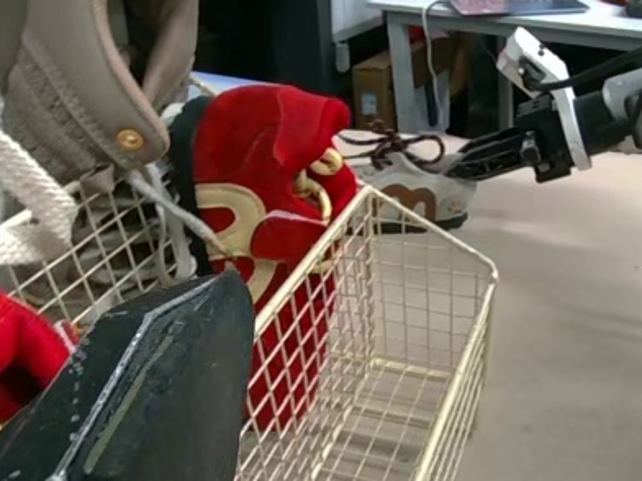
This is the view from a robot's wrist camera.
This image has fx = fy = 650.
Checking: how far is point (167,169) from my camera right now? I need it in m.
I'd say 0.281 m.
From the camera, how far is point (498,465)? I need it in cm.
That's 33.6 cm.
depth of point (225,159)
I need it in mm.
About 272 mm from the camera.
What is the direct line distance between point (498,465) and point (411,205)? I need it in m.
Looks like 0.235 m.
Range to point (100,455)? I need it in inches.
I'd say 2.3 in.
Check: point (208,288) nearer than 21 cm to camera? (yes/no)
Yes.
